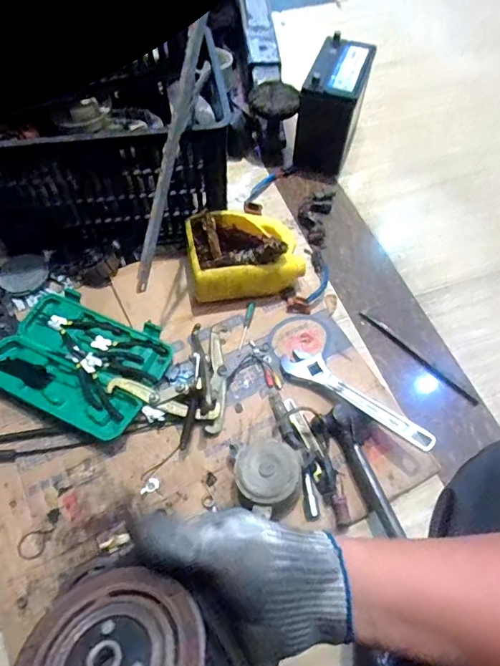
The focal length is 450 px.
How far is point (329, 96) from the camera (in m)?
0.974
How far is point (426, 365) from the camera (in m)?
0.840
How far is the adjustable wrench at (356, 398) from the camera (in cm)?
76.0
